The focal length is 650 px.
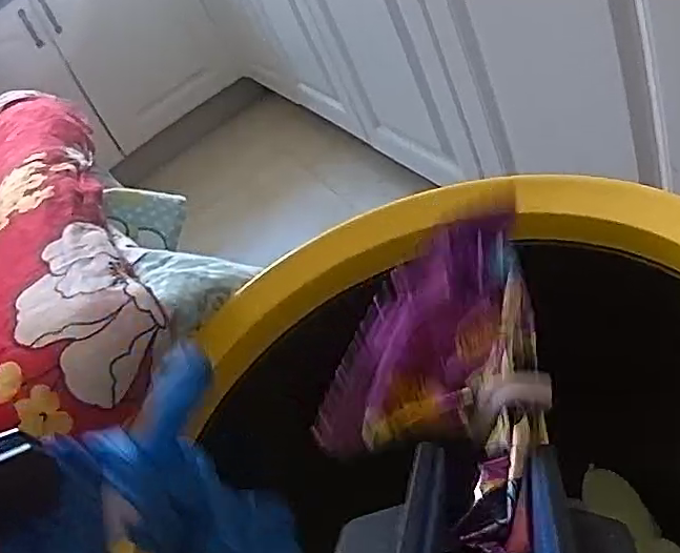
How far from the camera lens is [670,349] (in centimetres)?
23.6

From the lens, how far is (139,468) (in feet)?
0.588

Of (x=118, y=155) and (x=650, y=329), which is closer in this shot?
(x=650, y=329)

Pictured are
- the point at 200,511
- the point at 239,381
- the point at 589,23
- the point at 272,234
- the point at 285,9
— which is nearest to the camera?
the point at 200,511

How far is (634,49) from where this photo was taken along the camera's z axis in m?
0.446

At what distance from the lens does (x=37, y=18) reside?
1522 millimetres

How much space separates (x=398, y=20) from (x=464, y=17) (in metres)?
0.160

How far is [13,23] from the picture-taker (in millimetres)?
1496

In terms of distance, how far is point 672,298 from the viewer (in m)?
0.221

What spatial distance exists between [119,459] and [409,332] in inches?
4.07

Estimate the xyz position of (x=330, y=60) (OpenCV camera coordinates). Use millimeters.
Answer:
(-28, -384, 1114)

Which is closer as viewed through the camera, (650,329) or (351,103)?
(650,329)

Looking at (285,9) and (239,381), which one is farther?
(285,9)

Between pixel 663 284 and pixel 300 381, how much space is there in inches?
6.44

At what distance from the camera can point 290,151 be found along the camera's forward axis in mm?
1527

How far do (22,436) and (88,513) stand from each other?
2.9 cm

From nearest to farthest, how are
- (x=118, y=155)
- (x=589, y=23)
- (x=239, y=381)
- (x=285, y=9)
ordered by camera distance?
(x=239, y=381) < (x=589, y=23) < (x=285, y=9) < (x=118, y=155)

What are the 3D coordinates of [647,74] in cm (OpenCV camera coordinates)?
(23.5, -16.4, 45.0)

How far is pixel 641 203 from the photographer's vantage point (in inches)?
8.84

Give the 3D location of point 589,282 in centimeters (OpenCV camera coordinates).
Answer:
(10.3, 0.2, 25.4)

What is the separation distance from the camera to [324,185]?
1.345 m

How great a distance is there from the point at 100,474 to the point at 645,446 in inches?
10.16

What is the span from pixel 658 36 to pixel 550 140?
0.776 feet
